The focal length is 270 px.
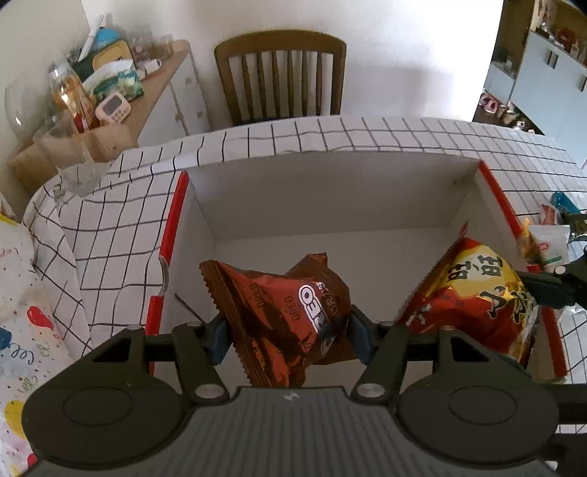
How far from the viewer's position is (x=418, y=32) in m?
0.708

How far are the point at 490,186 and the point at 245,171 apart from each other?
0.695 ft

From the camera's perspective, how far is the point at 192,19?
624 millimetres

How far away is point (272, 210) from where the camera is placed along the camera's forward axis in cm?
25.4

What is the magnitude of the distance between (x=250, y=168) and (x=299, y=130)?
8.29 inches

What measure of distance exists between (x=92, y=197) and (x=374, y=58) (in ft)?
3.272

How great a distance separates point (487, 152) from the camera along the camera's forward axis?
1.181ft

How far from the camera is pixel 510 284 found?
0.341 feet

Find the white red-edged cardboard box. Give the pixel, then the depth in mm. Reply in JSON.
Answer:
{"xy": [330, 199], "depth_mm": 245}

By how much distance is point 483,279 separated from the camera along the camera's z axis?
0.356 feet

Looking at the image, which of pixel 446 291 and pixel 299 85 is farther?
pixel 299 85

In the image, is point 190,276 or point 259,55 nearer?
point 190,276

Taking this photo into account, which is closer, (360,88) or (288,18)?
(288,18)

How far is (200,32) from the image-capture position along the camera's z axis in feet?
2.206

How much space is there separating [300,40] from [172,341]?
925 mm

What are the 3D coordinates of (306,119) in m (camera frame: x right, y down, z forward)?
(0.026, -0.199, 0.405)

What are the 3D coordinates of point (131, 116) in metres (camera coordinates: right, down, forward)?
(-0.318, -0.256, 0.437)

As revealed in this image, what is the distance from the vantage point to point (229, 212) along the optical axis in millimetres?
252
